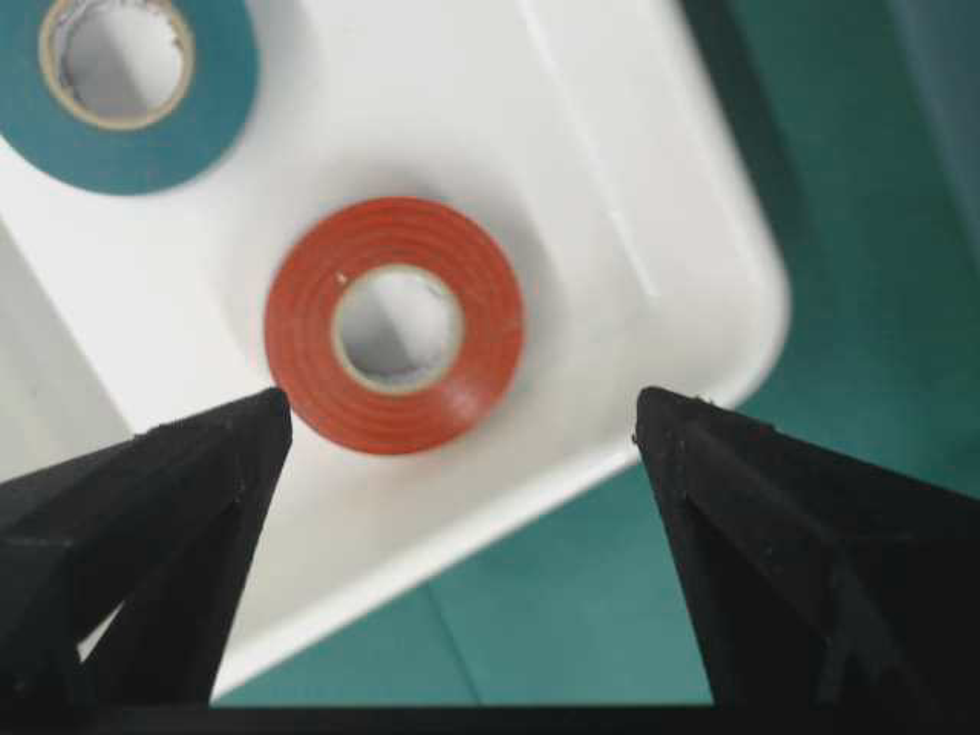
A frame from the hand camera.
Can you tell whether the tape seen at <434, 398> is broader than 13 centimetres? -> no
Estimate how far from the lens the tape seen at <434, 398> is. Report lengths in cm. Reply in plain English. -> The estimated depth of the tape seen at <434, 398> from the camera is 28.5 centimetres.
